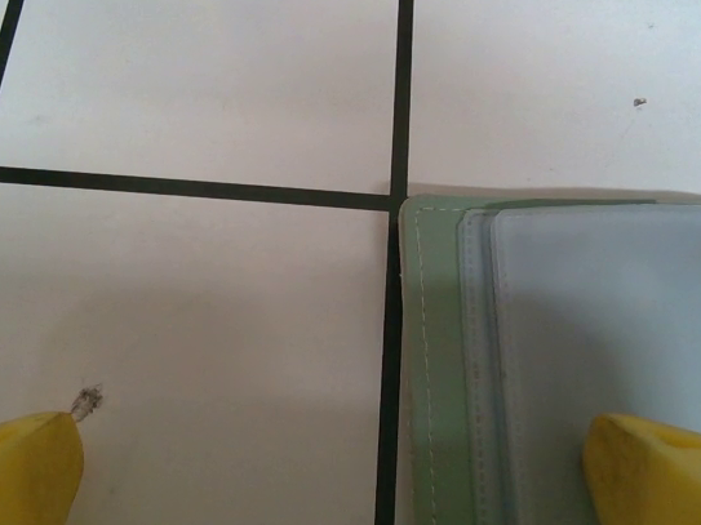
what depth is pixel column 291, row 172 at
Answer in inches. 4.6in.
Quick sanity check: pixel column 332, row 265 more than 9in out from the camera? True or false? False.
Estimate how far pixel column 291, row 172 lies from pixel column 446, row 62 in the physical scene. Answer in inches. 1.9in.
2in: is pixel column 576, row 205 farther than that from the camera? True or false? True.
What is the true 3D distance from pixel column 332, row 265 to pixel column 38, row 133 (inches)? 3.0in.
From the viewpoint of this shot, is pixel column 38, row 133 under 3in away? True or false? False.
Quick one: depth of pixel column 178, row 481 (inches)? 4.0in.
